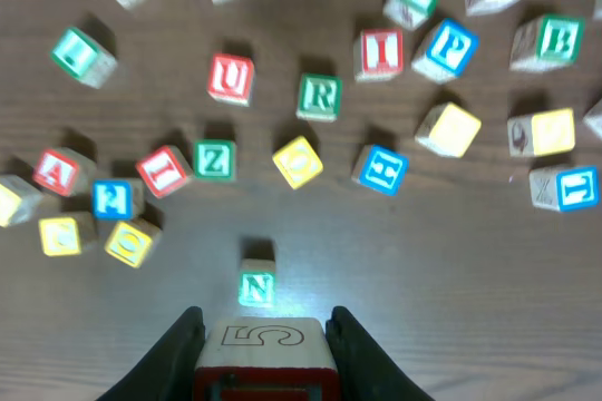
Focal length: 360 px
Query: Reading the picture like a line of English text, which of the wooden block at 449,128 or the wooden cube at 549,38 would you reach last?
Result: the wooden cube
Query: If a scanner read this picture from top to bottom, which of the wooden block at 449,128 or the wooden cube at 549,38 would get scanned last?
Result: the wooden block
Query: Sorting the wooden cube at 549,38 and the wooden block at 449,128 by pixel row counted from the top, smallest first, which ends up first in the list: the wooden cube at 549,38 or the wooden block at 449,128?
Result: the wooden cube
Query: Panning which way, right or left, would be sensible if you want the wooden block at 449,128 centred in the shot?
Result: right
